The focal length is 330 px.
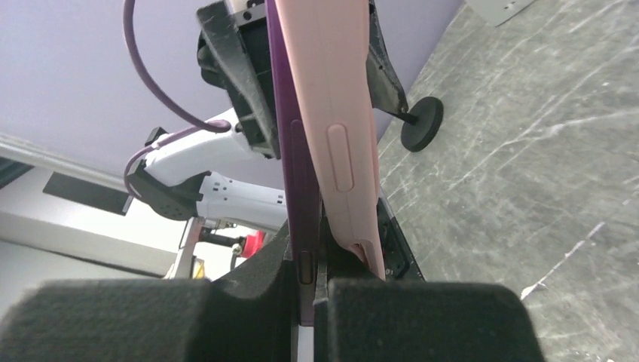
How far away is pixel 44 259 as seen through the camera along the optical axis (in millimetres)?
2884

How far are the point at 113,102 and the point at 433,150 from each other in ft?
2.241

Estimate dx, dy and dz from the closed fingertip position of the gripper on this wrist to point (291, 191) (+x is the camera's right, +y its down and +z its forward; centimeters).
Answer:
(-0.3, -1.6, -6.8)

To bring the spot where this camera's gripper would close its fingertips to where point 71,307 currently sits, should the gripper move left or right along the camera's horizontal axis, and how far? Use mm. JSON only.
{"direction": "left", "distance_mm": 19}

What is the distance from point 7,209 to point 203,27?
3763 millimetres

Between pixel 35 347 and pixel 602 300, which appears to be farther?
pixel 602 300

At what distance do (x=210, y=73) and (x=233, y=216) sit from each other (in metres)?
0.270

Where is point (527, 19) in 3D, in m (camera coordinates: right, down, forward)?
(0.292, -0.231, 0.468)

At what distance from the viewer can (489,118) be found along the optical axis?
472mm

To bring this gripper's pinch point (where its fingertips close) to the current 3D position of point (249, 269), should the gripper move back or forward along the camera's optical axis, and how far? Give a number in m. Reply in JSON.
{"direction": "back", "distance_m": 0.066}

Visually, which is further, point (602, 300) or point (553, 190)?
point (553, 190)

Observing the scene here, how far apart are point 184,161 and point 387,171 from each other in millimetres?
415

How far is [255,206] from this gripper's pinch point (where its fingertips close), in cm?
40.4

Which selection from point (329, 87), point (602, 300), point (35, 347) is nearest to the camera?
point (35, 347)

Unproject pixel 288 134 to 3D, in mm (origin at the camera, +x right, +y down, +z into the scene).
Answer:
(-8, -10, 71)

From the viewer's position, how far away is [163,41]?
0.665 m

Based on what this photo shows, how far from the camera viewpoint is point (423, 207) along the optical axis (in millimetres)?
546

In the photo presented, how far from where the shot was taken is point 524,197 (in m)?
0.375

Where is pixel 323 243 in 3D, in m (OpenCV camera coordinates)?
(-0.001, 0.019, 0.099)

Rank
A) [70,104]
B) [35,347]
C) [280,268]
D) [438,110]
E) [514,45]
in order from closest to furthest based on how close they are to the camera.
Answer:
[35,347] → [280,268] → [514,45] → [438,110] → [70,104]

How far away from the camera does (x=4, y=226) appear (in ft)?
9.299

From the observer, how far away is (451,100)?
571mm

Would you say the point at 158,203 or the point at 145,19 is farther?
the point at 145,19

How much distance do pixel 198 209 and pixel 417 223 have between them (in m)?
0.357

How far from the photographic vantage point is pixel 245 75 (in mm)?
198

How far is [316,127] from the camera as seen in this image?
0.216 feet

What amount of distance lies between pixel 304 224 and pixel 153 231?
3.572 meters
